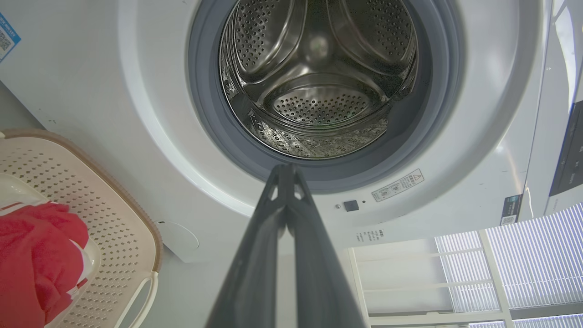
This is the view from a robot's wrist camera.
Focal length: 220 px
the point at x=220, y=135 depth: 35.5 cm
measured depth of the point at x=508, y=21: 21.8 cm
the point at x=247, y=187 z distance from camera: 41.1 cm
